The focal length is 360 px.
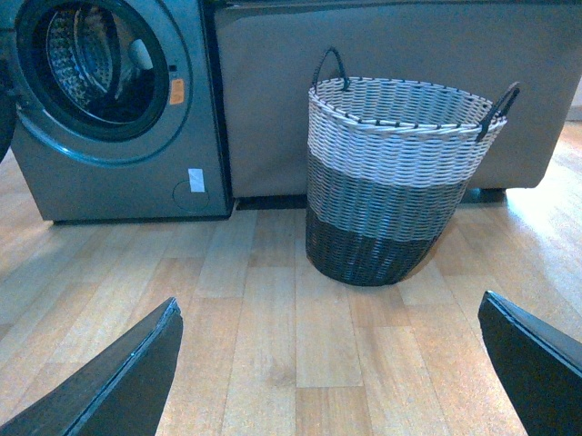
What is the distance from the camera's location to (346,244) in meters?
0.843

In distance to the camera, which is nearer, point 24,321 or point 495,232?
point 24,321

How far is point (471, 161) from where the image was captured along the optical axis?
71.9 centimetres

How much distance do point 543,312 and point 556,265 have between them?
0.204 meters

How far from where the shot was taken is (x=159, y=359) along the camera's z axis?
3.42 inches

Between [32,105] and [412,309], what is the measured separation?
108.3 centimetres

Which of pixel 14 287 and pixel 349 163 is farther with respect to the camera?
pixel 14 287

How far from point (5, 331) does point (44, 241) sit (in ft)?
1.184

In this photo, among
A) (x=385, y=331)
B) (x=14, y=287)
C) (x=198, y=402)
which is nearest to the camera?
(x=198, y=402)

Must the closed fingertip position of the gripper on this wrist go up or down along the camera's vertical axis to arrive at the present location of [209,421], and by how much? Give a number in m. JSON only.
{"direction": "down", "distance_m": 0.316}

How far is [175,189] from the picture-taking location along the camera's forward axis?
1092mm

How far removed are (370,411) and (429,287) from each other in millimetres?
374

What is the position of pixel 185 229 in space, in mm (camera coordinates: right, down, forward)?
(-332, 22, 1132)

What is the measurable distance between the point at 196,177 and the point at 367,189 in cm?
54.9

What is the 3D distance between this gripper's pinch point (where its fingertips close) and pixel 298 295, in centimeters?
78.9

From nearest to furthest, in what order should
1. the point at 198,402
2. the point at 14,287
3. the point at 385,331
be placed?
1. the point at 198,402
2. the point at 385,331
3. the point at 14,287

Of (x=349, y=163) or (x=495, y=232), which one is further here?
(x=495, y=232)

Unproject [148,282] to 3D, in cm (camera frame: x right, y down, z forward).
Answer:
(-36.7, 15.4, 92.9)

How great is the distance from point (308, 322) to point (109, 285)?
1.709ft

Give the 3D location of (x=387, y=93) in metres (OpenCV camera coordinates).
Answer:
(0.254, -0.342, 0.952)

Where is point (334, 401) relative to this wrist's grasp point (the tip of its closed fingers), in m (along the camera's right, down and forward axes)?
(0.068, 0.297, 0.540)

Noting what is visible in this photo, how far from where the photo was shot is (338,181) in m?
0.773

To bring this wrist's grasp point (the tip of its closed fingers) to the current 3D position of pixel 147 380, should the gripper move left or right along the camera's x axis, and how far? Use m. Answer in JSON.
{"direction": "left", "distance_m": 0.041}

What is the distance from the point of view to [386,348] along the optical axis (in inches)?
29.21

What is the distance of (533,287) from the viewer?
0.876 meters

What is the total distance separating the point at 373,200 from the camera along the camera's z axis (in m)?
0.755

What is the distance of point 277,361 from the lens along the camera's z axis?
2.360 ft
